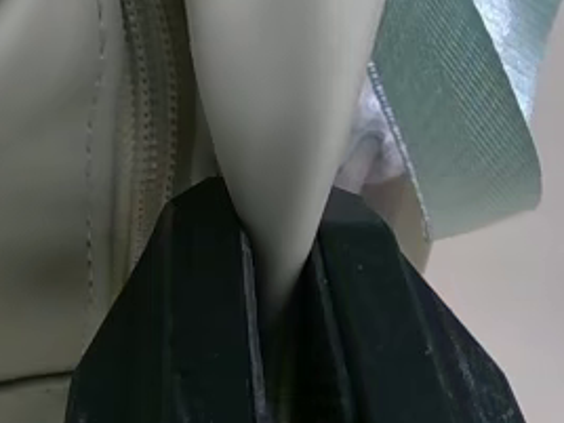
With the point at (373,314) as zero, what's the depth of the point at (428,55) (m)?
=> 0.040
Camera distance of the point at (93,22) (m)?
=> 0.089
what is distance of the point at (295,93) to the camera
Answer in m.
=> 0.075
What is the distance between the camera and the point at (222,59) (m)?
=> 0.077
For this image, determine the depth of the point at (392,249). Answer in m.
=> 0.073
